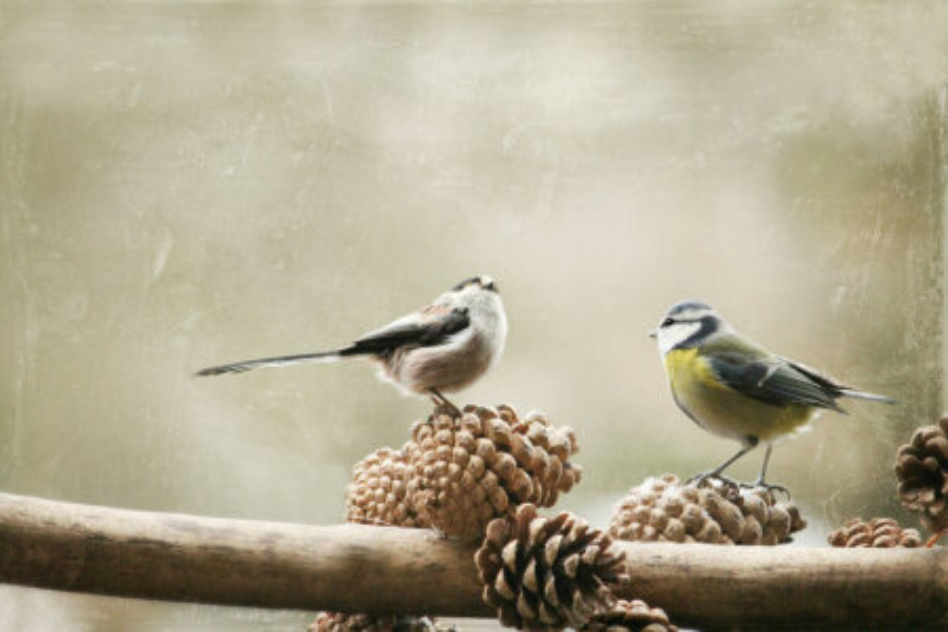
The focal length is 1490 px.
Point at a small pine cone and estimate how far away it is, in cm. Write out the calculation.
Pixel: (702, 515)
Opposite edges: (614, 510), (805, 523)
Span in pixels = sqrt((805 - 614)^2 + (523 - 510)^2) = 191 px
True span: about 8.1 cm
Depth = focal length * true span / span in pixels = 1490 * 8.1 / 191 = 63.2 cm
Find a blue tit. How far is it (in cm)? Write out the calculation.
Pixel: (740, 384)
Opposite edges: (652, 333), (892, 403)
Span in pixels = sqrt((892 - 652)^2 + (403 - 333)^2) = 250 px
True span: about 11.1 cm
Depth = focal length * true span / span in pixels = 1490 * 11.1 / 250 = 66.2 cm
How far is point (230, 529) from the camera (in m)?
0.600
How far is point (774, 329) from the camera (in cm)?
80.1
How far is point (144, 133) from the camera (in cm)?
81.0
